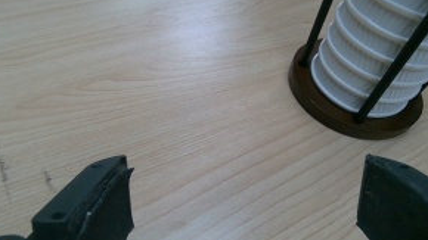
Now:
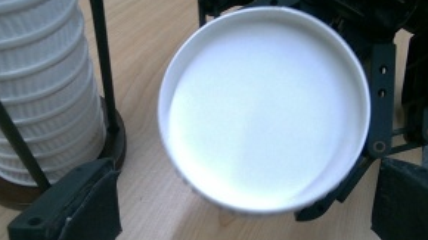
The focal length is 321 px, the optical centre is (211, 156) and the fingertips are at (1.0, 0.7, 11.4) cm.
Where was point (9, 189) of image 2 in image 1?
[325, 104]
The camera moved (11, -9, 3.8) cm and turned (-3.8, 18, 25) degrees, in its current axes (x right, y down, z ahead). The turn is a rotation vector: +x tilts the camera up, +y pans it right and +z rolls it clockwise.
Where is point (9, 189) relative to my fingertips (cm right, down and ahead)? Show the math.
Same point in image 1: (325, 104)
Lens distortion: small
Without the rotation = (325, 104) rotated by (3.8, -18, -25) degrees = (188, 64)
Shift in x = 188 - 9 = 179 px
Pixels from centre = 188 - 211 = -23 px
Depth = (focal length * move right - pixels from centre * move ahead) / shift = (321 * 11 - (-23) * 3.8) / 179 = (3531 - (-87.4)) / 179 = 3618.4 / 179 = 20.2 cm
Right of the camera = (x - centre x) * depth / focal length = (9 - 211) * 20.2 / 321 = -12.7 cm
Down from the camera = (y - centre y) * depth / focal length = (189 - 156) * 20.2 / 321 = 2.1 cm
From the fingertips = (right, down, depth) - fingertips = (-12.7, 2.1, 20.2) - (1.0, 0.7, 11.4) = (-13.7, 1.4, 8.8) cm
Between the fingers? no
